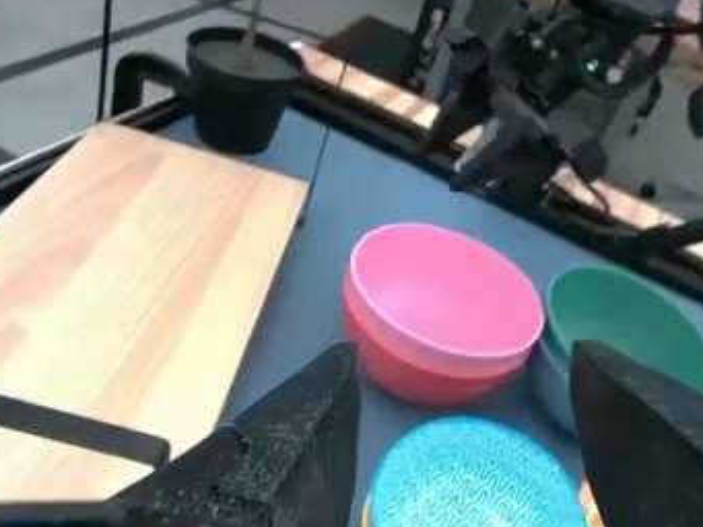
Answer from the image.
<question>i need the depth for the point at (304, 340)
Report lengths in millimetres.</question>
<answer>around 544 millimetres</answer>
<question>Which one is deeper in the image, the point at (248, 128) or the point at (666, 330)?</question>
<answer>the point at (248, 128)</answer>
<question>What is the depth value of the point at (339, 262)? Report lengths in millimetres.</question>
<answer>around 641 millimetres</answer>
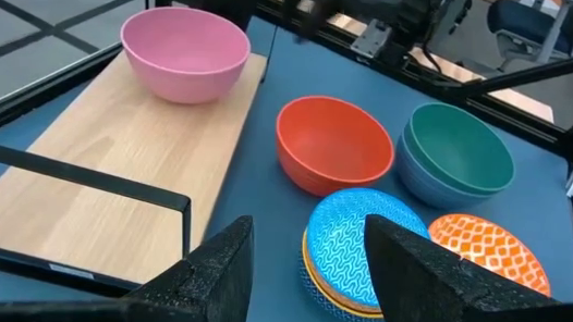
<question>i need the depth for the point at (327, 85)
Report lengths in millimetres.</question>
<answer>around 671 millimetres</answer>
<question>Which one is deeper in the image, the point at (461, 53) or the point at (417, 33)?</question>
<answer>the point at (461, 53)</answer>
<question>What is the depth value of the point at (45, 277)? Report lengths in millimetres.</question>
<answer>around 310 millimetres</answer>
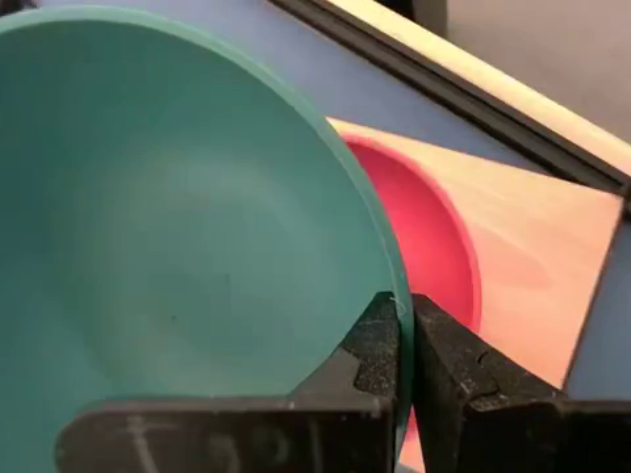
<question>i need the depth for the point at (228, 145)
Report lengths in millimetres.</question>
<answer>around 119 millimetres</answer>
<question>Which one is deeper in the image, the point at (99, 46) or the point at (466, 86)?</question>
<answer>the point at (466, 86)</answer>
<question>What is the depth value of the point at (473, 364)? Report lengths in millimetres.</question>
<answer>around 65 millimetres</answer>
